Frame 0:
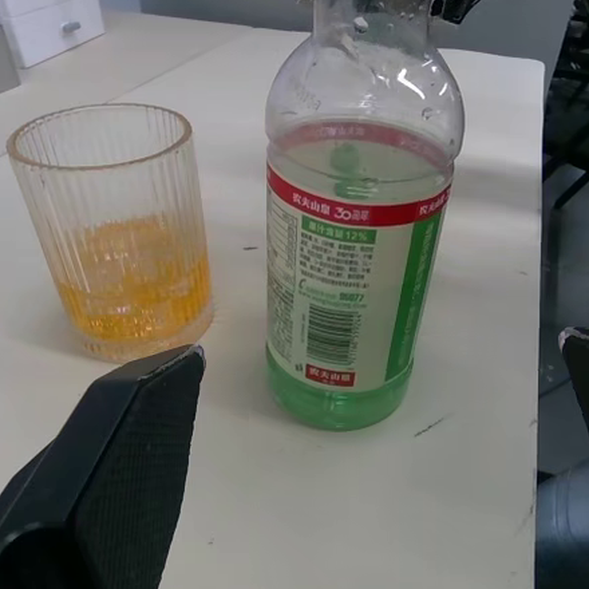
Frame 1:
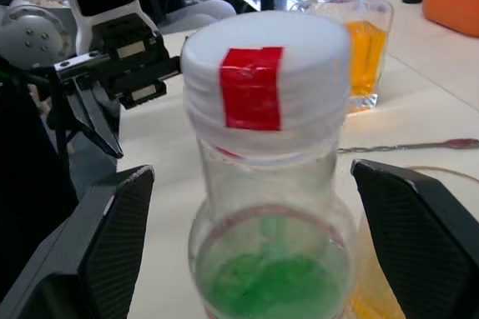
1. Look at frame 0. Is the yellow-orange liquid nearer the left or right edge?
Left.
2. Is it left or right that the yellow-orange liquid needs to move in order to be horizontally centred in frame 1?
Left.
